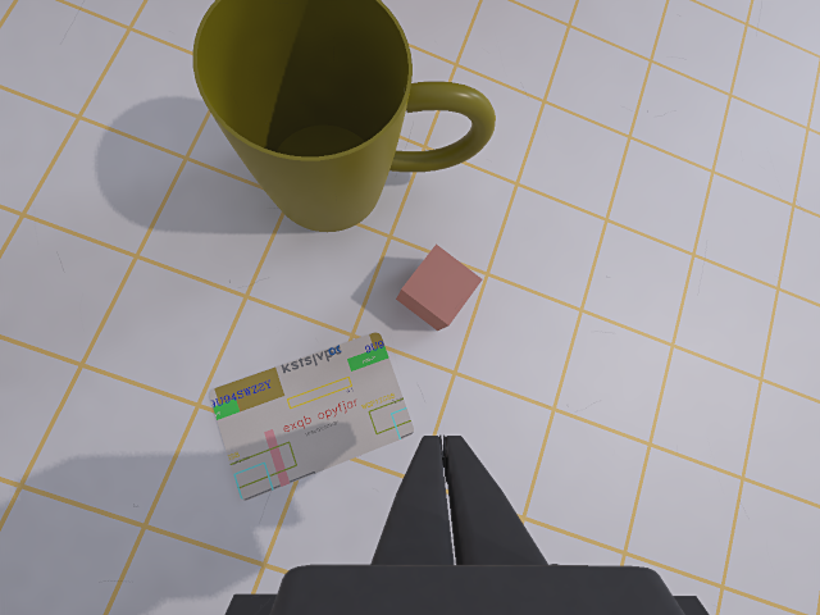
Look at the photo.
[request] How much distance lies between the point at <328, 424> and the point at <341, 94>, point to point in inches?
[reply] Approximately 6 in.
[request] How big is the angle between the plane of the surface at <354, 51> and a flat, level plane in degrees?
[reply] Approximately 87 deg.
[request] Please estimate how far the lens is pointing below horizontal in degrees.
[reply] Approximately 79 deg.
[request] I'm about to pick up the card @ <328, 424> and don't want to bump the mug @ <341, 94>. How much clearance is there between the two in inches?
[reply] Approximately 2 in.
